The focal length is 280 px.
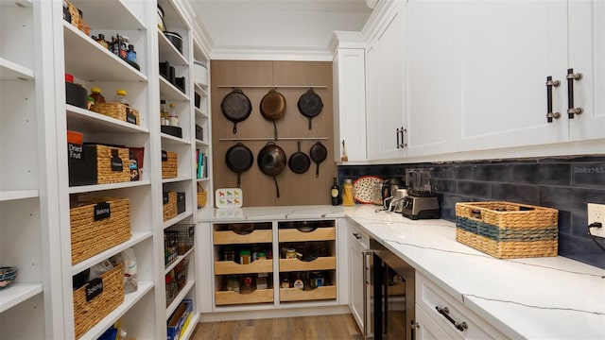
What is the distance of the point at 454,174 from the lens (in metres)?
1.83

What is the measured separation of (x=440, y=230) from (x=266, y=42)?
237 cm

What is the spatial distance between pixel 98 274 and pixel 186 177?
0.92 metres

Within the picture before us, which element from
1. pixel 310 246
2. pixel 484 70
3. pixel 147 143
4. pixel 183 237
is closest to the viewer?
pixel 484 70

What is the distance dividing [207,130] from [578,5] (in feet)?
8.13

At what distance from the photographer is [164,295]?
1552 mm

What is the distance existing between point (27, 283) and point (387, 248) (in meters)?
1.42

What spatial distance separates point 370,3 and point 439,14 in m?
0.99

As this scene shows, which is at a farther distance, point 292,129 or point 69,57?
point 292,129

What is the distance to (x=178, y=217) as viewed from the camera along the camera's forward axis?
183cm

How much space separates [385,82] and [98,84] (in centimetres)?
182

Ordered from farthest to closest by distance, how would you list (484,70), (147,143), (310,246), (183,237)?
(310,246)
(183,237)
(147,143)
(484,70)

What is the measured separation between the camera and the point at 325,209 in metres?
2.56

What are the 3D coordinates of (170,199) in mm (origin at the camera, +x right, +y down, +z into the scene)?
(-820, 185, 1722)

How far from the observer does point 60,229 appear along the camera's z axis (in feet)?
2.82

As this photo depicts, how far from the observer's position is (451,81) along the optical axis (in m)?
1.30

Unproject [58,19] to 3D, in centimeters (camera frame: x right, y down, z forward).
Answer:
(-75, -46, 85)

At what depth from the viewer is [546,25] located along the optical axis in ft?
2.74

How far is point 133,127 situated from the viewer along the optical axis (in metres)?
1.28

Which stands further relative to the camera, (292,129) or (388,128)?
(292,129)

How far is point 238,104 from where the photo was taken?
272 cm

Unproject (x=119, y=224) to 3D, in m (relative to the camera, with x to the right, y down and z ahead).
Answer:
(-0.80, 0.24, 1.21)
